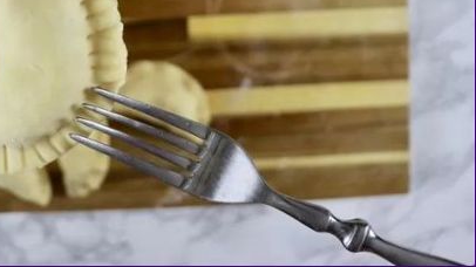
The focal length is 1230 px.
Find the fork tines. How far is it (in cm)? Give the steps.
Location: (151, 131)
Edges: (77, 117), (196, 159)
Apparent span = √((196 - 77)² + (159 - 117)²) = 126 px
Real span ≈ 5.2 cm
Distance from the camera = focal length × real span / apparent span = 1230 × 5.2 / 126 = 50.8 cm
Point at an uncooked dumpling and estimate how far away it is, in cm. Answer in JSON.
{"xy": [39, 45], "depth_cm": 48.8}
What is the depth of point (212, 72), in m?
0.695
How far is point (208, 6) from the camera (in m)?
0.692
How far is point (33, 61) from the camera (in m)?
0.491
